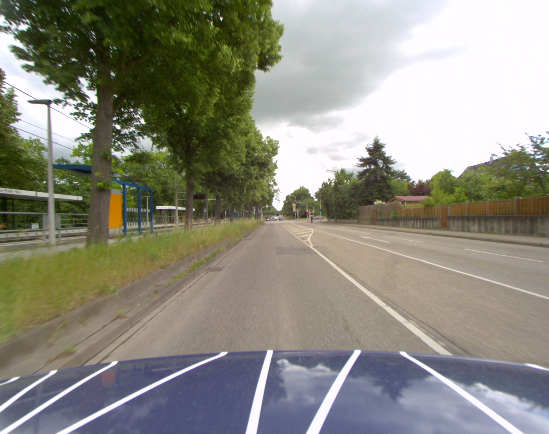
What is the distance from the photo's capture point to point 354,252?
1127cm

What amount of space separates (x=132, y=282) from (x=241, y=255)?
6.66 metres

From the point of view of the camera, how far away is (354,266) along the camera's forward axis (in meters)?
8.33

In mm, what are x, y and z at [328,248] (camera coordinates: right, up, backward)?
(2630, -1549, -12649)

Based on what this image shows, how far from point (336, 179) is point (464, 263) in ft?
141

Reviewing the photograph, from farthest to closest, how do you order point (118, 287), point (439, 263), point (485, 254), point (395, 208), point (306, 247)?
point (395, 208), point (306, 247), point (485, 254), point (439, 263), point (118, 287)

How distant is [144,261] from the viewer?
5.94m

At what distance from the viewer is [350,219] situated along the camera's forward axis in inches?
1816

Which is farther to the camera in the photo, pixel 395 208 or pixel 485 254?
pixel 395 208

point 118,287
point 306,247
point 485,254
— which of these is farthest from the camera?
point 306,247

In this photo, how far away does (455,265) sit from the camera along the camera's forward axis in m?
8.13

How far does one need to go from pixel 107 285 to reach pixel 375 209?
3564 centimetres

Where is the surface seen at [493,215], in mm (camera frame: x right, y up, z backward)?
(13865, 104, -16636)

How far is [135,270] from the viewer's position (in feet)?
17.4

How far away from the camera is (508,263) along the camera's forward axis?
8.10 metres

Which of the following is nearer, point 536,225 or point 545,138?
point 536,225

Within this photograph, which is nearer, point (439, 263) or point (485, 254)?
point (439, 263)

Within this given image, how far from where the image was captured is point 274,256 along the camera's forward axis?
35.0 feet

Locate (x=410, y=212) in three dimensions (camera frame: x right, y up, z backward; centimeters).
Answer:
(1379, 47, -2652)

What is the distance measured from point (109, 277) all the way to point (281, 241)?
513 inches

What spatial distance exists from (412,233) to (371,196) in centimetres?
1915

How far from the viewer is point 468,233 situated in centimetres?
1753

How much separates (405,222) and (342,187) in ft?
66.1
